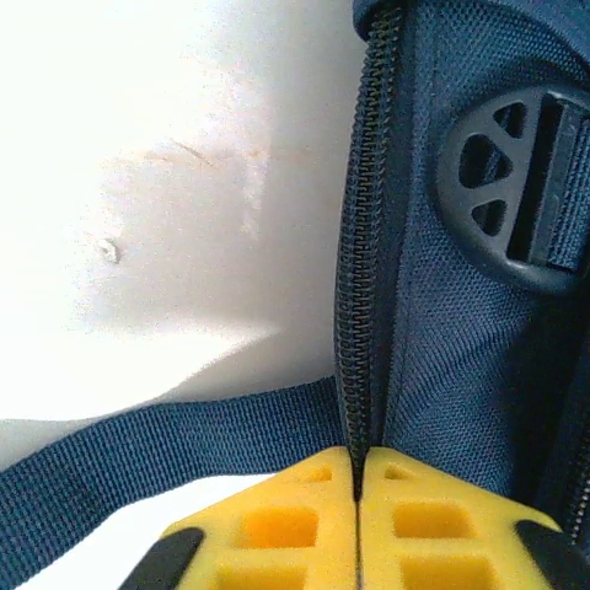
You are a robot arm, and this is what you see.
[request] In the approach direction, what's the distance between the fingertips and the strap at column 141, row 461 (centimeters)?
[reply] 1.3 centimeters
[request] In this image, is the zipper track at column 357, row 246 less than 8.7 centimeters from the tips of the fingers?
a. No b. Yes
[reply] b
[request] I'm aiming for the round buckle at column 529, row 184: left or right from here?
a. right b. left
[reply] a
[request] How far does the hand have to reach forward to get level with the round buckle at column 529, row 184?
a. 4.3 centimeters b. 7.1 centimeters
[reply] a
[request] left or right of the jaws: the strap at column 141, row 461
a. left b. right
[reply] a
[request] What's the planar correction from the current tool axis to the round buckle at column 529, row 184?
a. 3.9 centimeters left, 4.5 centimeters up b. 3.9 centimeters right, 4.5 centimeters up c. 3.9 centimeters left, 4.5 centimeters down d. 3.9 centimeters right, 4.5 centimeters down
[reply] b
